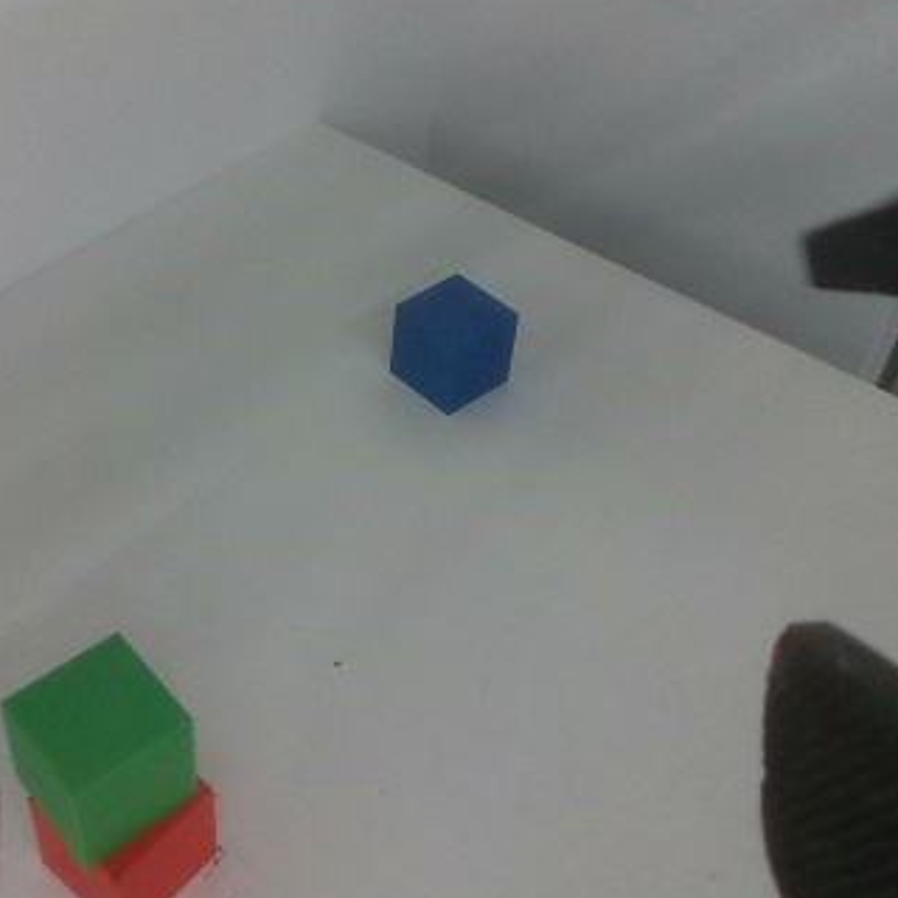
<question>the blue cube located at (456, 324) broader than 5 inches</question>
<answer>No.</answer>
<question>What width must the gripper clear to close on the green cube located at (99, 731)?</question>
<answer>2.5 inches or so.</answer>
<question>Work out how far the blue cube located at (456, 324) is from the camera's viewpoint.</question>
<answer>The depth is 27.4 inches.</answer>
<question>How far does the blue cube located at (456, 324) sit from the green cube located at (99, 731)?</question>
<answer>The distance is about 13.0 inches.</answer>
